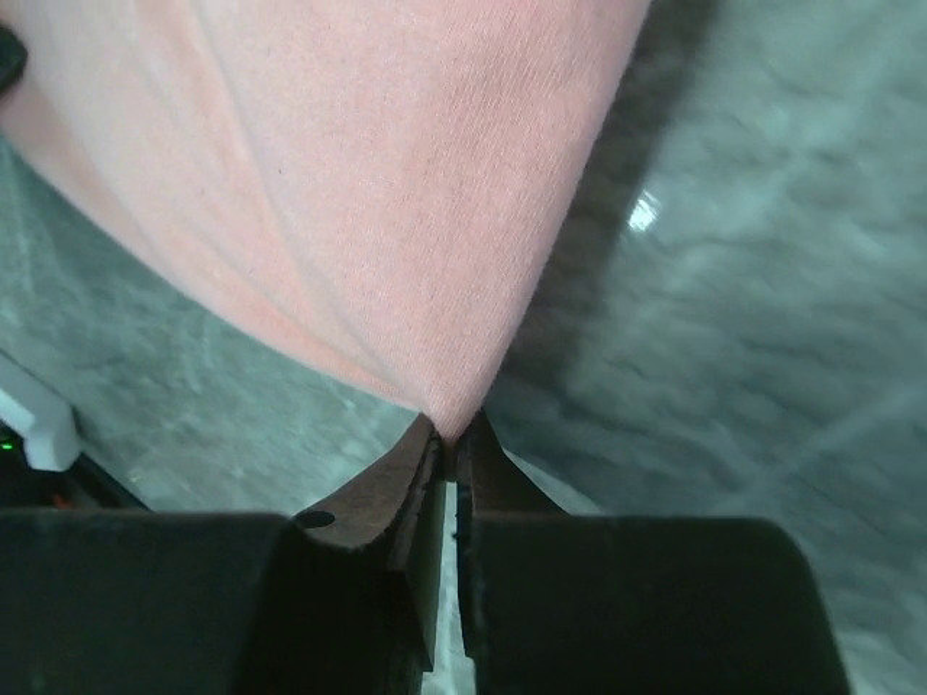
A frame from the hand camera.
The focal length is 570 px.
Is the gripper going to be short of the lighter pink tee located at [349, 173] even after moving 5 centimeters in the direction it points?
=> No
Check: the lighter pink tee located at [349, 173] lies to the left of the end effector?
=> Yes
